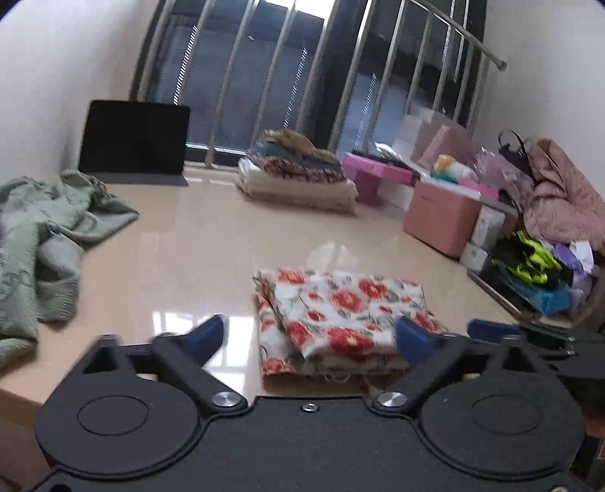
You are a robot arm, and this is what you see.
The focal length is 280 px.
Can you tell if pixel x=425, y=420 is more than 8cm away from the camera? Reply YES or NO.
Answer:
NO.
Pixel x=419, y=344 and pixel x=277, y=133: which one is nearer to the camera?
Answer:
Pixel x=419, y=344.
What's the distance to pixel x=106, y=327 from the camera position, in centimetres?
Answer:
15.7cm.
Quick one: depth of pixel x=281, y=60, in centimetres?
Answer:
76.7cm.
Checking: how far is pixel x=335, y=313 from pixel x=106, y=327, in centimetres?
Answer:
17.0cm.
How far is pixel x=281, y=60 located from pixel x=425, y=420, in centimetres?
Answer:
97.7cm.
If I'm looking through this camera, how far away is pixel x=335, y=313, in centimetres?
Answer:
19.9cm.
